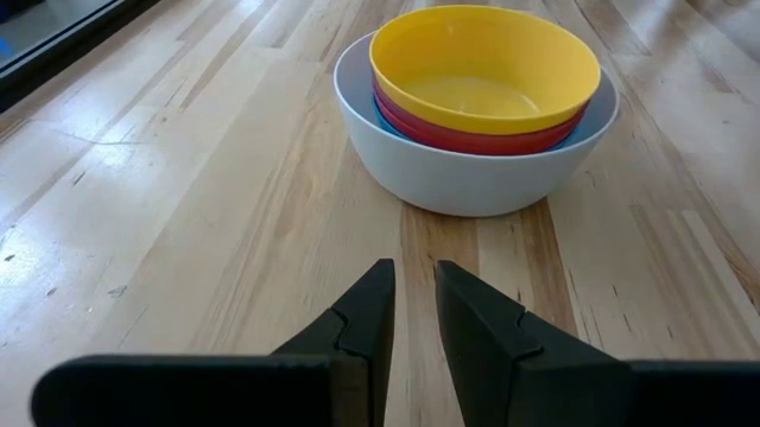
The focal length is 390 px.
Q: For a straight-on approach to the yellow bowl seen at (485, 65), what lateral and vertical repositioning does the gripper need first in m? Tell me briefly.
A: Approximately 0.057 m right and 0.063 m up.
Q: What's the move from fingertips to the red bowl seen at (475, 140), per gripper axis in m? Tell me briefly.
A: Should be 0.032 m right, 0.028 m up and 0.081 m forward.
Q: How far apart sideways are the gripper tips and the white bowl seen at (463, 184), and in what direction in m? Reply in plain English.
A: 0.029 m right to line up with the white bowl seen at (463, 184).
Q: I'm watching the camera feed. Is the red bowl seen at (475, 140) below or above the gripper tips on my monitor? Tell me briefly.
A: In the picture, the red bowl seen at (475, 140) is above the gripper tips.
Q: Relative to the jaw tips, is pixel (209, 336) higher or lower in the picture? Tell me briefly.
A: In the picture, pixel (209, 336) appears lower than the jaw tips.
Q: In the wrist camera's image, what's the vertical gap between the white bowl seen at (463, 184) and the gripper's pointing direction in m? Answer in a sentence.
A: Offset is 0.006 m up.
